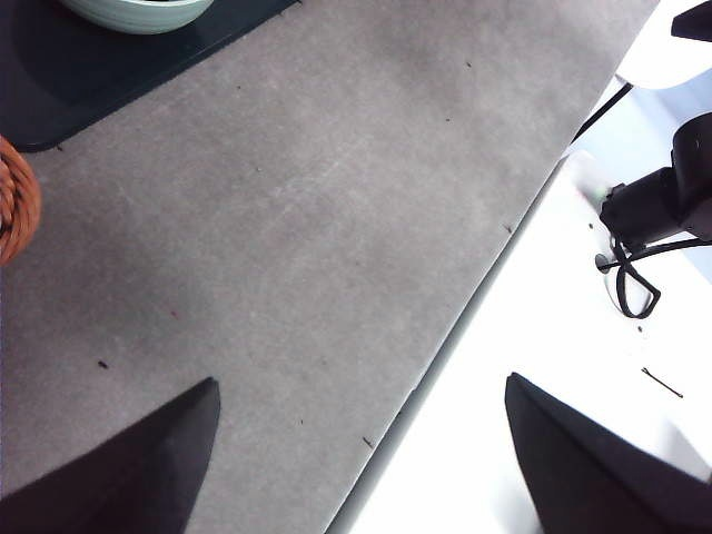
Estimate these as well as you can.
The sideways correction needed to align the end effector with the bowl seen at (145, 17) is 5 inches to the left.
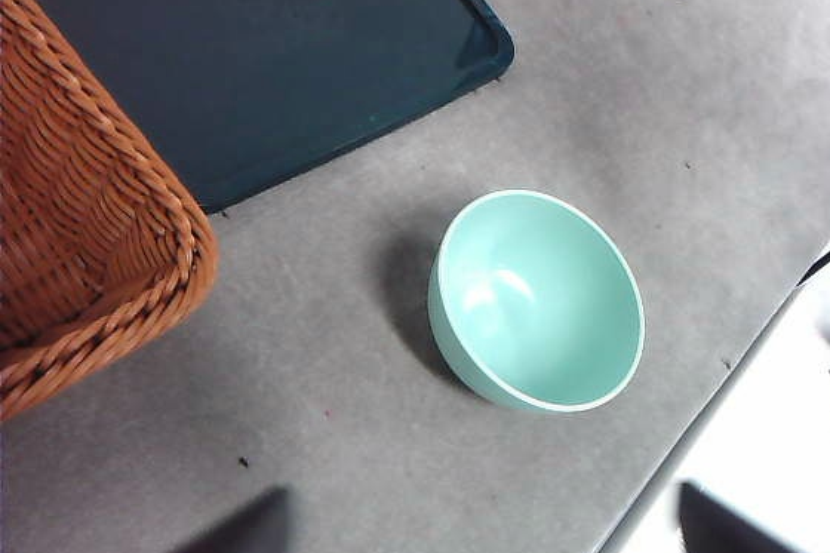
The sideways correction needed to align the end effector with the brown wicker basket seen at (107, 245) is 6 inches to the left.
